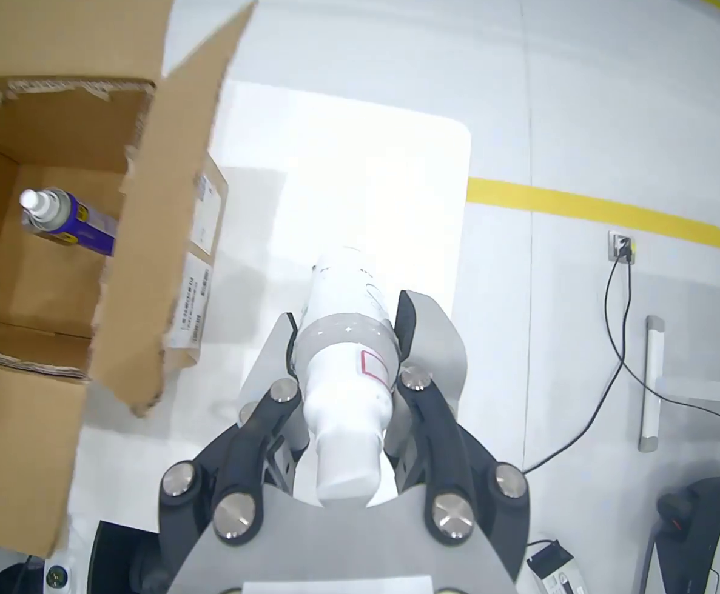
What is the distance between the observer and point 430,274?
0.382 meters

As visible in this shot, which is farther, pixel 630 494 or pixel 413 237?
pixel 630 494

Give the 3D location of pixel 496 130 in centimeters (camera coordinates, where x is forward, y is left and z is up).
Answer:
(116.9, -53.9, 65.9)

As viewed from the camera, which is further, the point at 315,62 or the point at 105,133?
the point at 315,62

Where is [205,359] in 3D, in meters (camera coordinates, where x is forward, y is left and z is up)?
(0.347, 0.191, -0.080)

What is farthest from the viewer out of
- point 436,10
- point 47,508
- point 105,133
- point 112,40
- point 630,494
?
point 436,10

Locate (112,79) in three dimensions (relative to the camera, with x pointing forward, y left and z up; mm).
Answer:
(216, 199, 174)

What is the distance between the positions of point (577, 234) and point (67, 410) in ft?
4.637

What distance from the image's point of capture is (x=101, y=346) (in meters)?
0.187

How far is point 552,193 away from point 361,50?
96.2 cm

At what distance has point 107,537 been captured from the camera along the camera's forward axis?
567mm

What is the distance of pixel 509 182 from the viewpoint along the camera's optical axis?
1.126 m

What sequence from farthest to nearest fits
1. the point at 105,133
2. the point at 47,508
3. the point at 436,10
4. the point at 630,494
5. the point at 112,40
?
the point at 436,10
the point at 630,494
the point at 105,133
the point at 112,40
the point at 47,508

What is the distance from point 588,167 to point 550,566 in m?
1.452

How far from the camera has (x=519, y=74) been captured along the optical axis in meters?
1.231

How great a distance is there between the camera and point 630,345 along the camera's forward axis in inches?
41.00

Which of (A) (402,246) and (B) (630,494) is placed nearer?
(A) (402,246)

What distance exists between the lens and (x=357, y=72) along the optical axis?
1.155 metres

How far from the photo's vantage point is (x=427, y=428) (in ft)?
0.249

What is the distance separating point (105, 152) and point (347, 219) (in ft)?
0.944

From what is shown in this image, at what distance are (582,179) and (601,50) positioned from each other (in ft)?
2.539

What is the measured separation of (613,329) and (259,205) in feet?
4.170

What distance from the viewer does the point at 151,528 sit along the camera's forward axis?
0.317 meters
